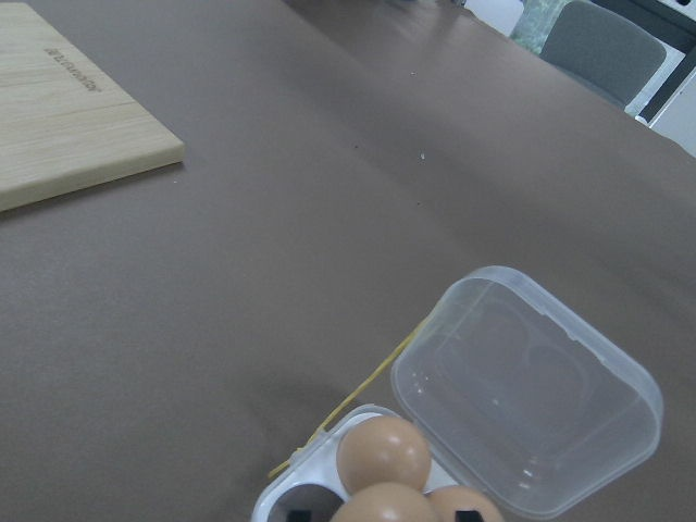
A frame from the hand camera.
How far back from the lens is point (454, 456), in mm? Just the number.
273

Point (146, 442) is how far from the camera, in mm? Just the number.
248

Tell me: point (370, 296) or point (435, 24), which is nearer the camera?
point (370, 296)

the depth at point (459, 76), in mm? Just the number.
826

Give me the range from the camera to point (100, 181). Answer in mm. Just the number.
358

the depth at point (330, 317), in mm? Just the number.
350

